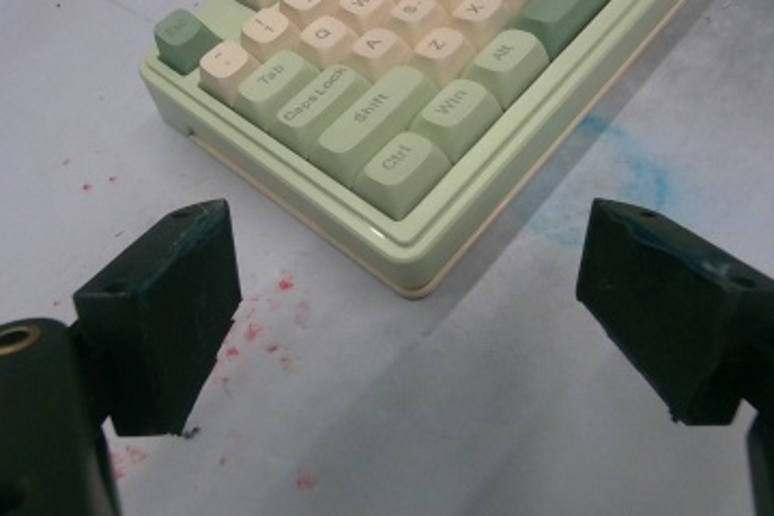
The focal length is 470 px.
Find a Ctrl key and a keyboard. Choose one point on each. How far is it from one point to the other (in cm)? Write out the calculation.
Ctrl key: at (409, 166), depth ≈ 12.3 cm
Keyboard: at (385, 108), depth ≈ 13.3 cm
Difference in the image plane ≈ 2.0 cm
Depth difference = 13.3 − 12.3 = 1.0 cm
Distance = √(difference in the image plane² + depth difference²) = √(2.0² + 1.0²) = 2.2 cm
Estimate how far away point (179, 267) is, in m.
0.08
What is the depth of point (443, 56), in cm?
13.8
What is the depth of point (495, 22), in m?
0.14
